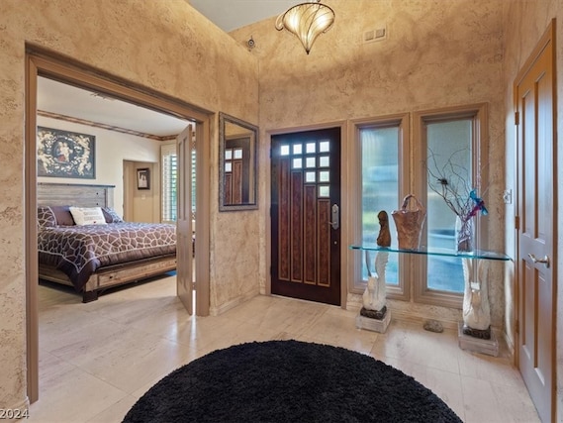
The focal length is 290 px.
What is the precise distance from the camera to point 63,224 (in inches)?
198

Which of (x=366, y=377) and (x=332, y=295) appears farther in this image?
(x=332, y=295)

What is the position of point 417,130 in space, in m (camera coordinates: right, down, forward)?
(1.38, -0.83, 2.92)

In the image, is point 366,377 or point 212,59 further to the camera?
point 212,59

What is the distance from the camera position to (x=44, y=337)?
265 cm

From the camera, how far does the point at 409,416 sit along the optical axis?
1.62 m

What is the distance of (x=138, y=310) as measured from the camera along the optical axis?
3.31 m

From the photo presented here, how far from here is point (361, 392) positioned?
71.8 inches

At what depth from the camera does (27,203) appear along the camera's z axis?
1753 mm

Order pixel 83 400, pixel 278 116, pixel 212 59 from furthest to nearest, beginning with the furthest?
pixel 278 116 → pixel 212 59 → pixel 83 400

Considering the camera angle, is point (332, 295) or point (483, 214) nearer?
point (483, 214)

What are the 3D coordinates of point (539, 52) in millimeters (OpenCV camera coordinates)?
(1471, -907, 1621)

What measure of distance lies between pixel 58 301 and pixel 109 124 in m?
4.31

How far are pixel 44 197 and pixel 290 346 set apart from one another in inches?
223

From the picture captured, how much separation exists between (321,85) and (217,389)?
3206 millimetres

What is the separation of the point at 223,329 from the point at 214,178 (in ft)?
5.13

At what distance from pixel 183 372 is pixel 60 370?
93 cm

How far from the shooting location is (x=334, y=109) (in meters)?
3.34

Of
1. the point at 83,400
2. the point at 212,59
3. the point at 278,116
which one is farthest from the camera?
the point at 278,116

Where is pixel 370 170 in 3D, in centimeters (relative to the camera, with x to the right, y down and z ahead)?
(101, -46, 324)

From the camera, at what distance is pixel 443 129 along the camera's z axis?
9.57 ft

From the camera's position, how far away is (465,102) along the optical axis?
8.93 feet

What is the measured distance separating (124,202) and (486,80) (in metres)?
7.71
